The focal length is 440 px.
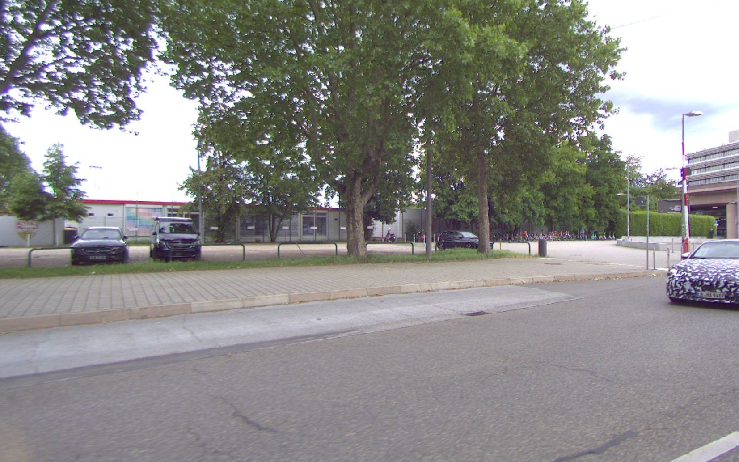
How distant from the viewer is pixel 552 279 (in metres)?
13.5

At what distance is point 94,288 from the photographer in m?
9.76

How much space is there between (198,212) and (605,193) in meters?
50.6

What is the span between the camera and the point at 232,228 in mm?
39816

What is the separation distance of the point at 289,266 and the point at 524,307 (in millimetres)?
8859

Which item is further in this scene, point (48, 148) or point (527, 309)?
point (48, 148)

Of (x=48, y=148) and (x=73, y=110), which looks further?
(x=48, y=148)

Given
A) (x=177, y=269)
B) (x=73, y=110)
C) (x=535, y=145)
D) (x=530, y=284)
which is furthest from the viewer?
(x=535, y=145)

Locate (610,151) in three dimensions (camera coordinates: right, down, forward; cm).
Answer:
(3177, -1002, 5597)

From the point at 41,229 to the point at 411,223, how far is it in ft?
106

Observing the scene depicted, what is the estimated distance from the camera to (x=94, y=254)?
59.8ft

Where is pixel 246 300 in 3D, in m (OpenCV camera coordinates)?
(-2.55, 1.38, 9.34)

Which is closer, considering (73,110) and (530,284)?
(530,284)

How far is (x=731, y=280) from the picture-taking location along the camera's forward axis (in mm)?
8757

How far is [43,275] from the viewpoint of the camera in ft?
41.6

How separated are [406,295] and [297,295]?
97.5 inches

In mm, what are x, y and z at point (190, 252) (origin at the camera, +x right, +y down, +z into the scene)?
(-7883, 911, 20026)

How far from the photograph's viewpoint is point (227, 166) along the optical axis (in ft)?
119

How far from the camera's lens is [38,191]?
3084cm

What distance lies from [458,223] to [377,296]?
44005 mm

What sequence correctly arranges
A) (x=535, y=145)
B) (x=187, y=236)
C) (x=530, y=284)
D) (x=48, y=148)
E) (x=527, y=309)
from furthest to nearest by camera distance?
(x=48, y=148), (x=535, y=145), (x=187, y=236), (x=530, y=284), (x=527, y=309)

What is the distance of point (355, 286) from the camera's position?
35.3ft

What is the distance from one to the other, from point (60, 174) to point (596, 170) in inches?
2260
